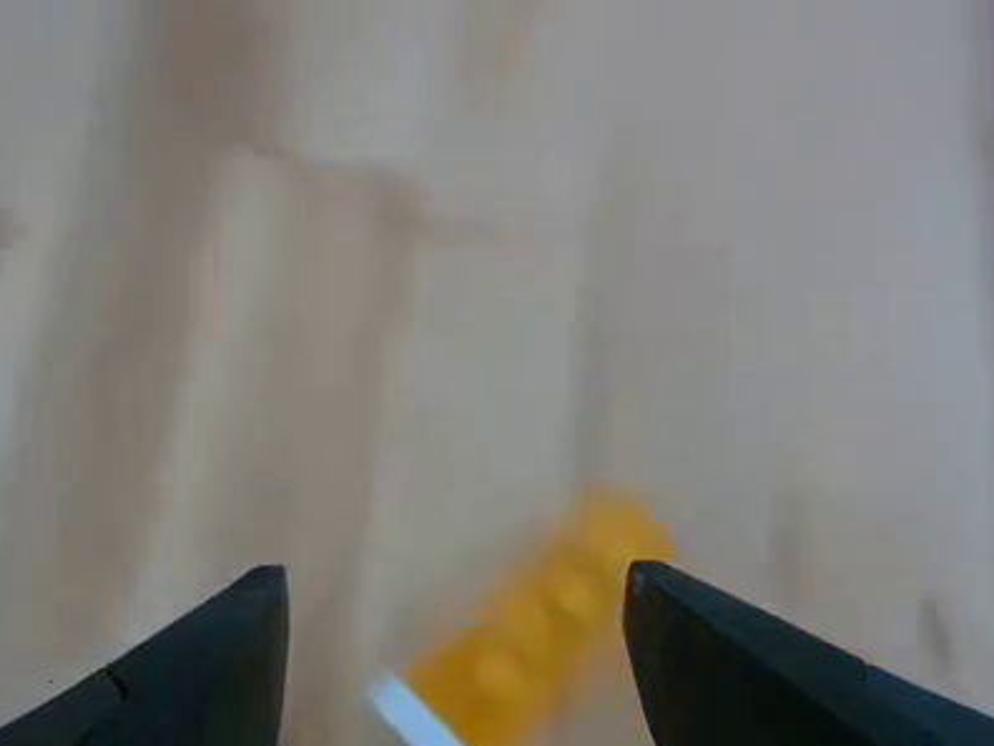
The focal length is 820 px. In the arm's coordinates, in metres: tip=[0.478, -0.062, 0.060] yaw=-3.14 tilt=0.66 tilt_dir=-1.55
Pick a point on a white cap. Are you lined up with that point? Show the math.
White cap: pixel (420, 732)
Spot straight below the gripper: (435, 642)
Error right in the picture ≈ -0.003 m
Error up in the picture ≈ -0.018 m
Picture right, in the arm's axes = (cos(yaw), sin(yaw)) = (cos(-3.14), sin(-3.14)) = (-1.000, -0.002)
Picture up, in the arm's axes = (-sin(yaw), cos(yaw)) = (0.002, -1.000)
Move = error right · picture right + error up · picture up = -0.003 · (-1.000, -0.002) + (-0.018) · (0.002, -1.000) = (0.003, 0.018) m
New position = tip + move = (0.478, -0.062) + (0.003, 0.018) = (0.481, -0.044) m
Distance to move = √(0.003² + 0.018²) = 0.018 m
Lined up (within 0.02 m)? 0.018 < 0.02, so yes
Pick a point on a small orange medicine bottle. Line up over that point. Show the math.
Small orange medicine bottle: pixel (538, 639)
Spot straight below the gripper: (435, 642)
Error right in the picture ≈ 0.021 m
Error up in the picture ≈ 0.001 m
Picture right, in the arm's axes = (cos(yaw), sin(yaw)) = (cos(-3.14), sin(-3.14)) = (-1.000, -0.002)
Picture up, in the arm's axes = (-sin(yaw), cos(yaw)) = (0.002, -1.000)
Move = error right · picture right + error up · picture up = 0.021 · (-1.000, -0.002) + 0.001 · (0.002, -1.000) = (-0.021, -0.001) m
New position = tip + move = (0.478, -0.062) + (-0.021, -0.001) = (0.457, -0.063) m
Distance to move = √((-0.021)² + (-0.001)²) = 0.021 m
Lined up before the move (within 0.02 m)? 0.021 ≥ 0.02, so no
